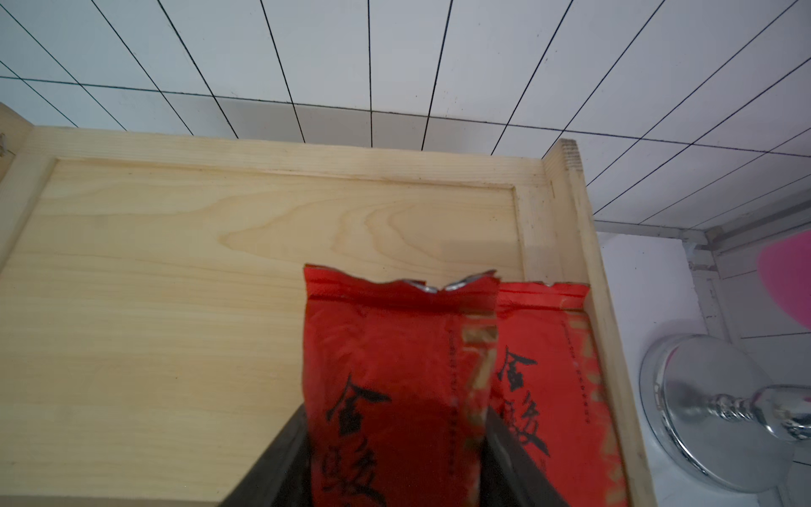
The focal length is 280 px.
Q1. Report the depth value at the red tea bag at x=547, y=400. Give it in m. A rough figure will do.
A1. 0.11

Q2. Could you work out how far sideways the hand has to go to line up with the red tea bag at x=547, y=400 in m? A rough figure will do. Count right as positive.
A2. 0.06

